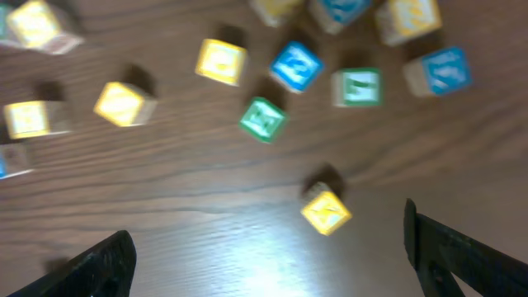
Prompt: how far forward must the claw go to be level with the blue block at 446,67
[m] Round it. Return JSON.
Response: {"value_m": 0.15}

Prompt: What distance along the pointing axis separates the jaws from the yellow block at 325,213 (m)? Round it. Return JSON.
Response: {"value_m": 0.12}

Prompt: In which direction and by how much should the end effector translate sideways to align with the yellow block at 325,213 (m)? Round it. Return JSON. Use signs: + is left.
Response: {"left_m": -0.06}

